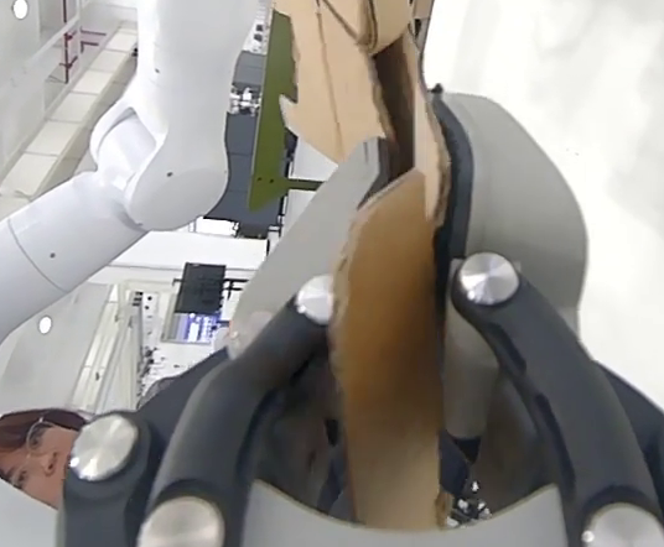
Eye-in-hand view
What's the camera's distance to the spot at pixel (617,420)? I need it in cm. I'd estimate 7.0 cm.
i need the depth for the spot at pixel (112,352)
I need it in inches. Estimated at 236.5 in.
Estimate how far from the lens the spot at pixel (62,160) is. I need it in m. About 6.413 m from the camera.
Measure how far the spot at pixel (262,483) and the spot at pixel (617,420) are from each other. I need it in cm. The distance is about 4.2 cm.
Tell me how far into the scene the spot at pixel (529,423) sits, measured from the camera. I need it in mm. Estimated at 76 mm.
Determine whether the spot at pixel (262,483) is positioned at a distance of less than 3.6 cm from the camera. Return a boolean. false
